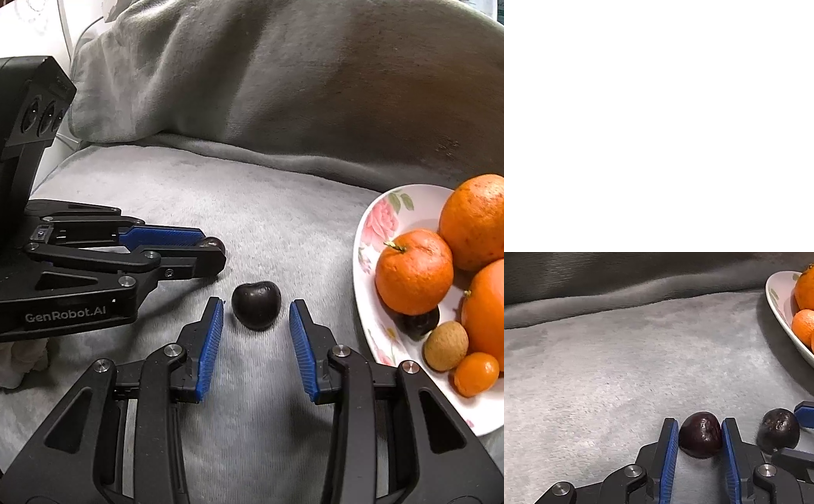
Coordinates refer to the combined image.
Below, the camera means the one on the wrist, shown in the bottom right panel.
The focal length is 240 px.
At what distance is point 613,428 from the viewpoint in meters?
0.125

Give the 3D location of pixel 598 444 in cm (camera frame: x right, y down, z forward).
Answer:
(-3.2, 3.4, 11.9)

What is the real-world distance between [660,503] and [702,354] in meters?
0.113

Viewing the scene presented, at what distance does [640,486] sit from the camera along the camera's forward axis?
0.258 feet

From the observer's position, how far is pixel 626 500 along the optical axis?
0.227ft

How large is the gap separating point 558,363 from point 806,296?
20.9 cm

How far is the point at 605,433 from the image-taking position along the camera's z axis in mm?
123

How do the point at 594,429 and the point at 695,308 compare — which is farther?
the point at 695,308

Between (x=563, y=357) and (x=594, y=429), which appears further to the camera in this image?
(x=563, y=357)

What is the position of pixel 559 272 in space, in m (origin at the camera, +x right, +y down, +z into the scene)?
(-0.078, -0.076, 0.156)

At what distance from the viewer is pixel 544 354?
0.145 m

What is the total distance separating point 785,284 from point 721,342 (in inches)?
4.33

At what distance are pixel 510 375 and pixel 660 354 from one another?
10.1cm

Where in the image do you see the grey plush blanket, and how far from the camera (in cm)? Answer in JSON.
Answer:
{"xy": [549, 385], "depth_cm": 13.3}

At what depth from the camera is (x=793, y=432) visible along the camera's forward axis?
117 mm

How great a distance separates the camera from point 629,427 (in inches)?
4.99

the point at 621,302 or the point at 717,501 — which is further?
the point at 621,302

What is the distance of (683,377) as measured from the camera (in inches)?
5.90
